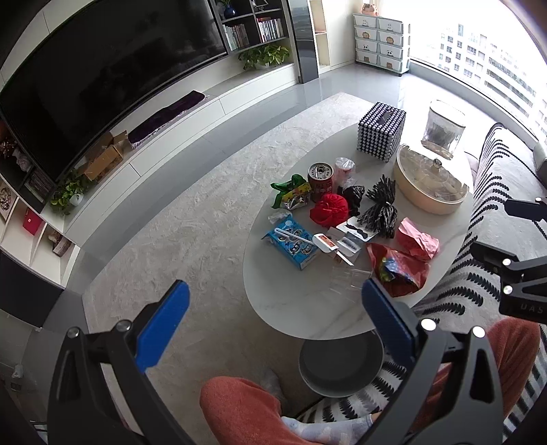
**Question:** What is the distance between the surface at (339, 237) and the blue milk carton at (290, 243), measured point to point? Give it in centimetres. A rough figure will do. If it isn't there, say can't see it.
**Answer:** Around 12 cm

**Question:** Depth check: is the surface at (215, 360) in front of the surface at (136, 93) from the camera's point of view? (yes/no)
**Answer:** Yes

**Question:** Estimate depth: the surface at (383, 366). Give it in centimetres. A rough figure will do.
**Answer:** Around 39 cm

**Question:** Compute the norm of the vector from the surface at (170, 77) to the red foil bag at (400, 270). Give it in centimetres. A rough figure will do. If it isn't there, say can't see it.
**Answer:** Around 166 cm

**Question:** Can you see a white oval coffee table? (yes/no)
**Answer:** Yes

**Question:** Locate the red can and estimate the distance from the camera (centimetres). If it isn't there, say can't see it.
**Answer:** (320, 178), 46 cm

